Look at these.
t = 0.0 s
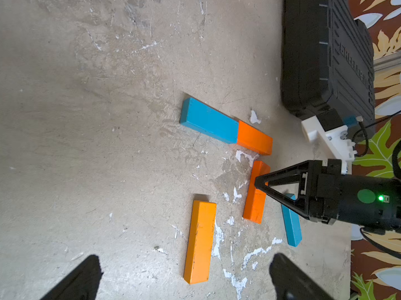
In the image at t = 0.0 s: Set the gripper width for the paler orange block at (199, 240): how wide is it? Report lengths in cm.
Approx. 3.1 centimetres
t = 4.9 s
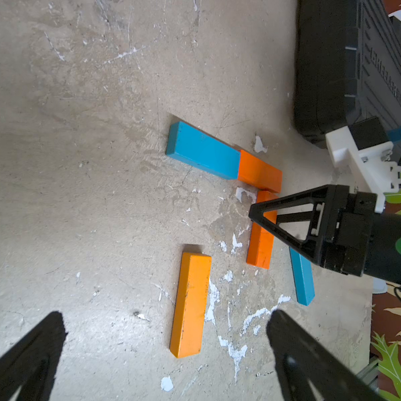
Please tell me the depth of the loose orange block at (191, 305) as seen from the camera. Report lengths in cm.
Approx. 21.2 centimetres
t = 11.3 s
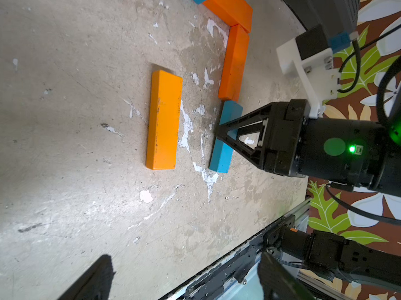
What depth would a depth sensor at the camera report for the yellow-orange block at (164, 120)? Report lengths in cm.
Approx. 18.0 centimetres
